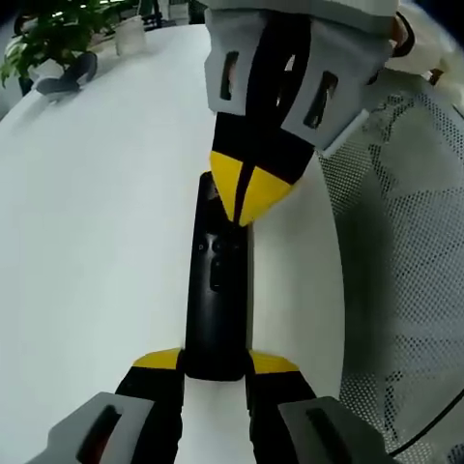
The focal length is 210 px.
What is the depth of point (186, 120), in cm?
20.4
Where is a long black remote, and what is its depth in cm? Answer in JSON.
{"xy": [217, 326], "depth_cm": 12.2}
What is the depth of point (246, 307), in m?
0.13
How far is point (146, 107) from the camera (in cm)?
21.8
